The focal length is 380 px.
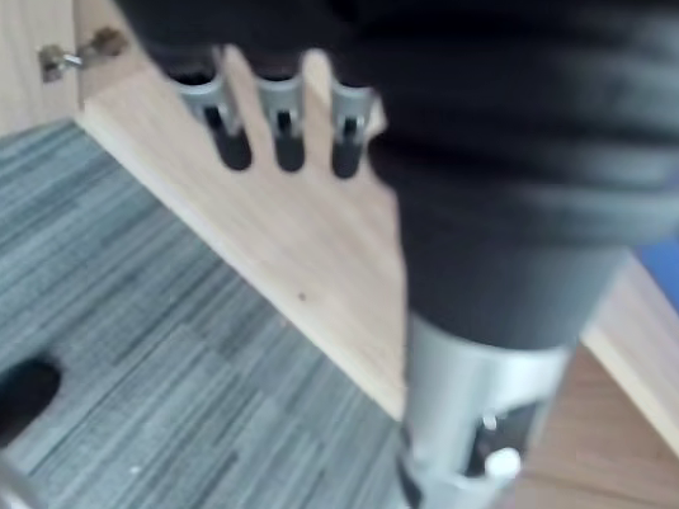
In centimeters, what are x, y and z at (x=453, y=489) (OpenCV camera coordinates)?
(2.7, 5.6, 9.2)

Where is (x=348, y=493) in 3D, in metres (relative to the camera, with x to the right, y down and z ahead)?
(0.014, 0.398, 0.646)

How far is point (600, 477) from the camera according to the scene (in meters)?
0.49

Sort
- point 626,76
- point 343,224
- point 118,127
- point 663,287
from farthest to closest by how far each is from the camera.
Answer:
point 343,224
point 118,127
point 663,287
point 626,76

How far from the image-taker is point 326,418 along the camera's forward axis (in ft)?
2.15

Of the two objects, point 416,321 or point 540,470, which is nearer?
point 416,321

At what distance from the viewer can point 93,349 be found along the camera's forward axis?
50.9cm

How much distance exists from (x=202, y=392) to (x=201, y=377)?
2.2cm

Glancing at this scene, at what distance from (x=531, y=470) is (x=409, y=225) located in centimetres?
65.7

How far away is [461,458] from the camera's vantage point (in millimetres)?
86

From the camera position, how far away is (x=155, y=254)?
575 millimetres

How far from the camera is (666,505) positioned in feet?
1.40

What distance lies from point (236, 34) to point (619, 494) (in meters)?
0.64

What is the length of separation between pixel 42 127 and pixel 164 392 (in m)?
0.41

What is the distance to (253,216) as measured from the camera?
600 mm

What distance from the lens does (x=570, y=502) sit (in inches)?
19.89

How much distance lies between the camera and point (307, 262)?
0.63 meters

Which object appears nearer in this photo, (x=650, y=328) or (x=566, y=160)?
(x=566, y=160)

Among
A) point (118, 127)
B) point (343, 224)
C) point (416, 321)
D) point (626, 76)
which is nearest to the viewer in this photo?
point (626, 76)

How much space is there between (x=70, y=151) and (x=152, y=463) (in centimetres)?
44.5

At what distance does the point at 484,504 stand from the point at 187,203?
55.4 centimetres

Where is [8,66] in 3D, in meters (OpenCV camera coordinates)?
(-0.328, -0.186, 0.381)

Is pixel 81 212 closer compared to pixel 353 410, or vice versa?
pixel 81 212
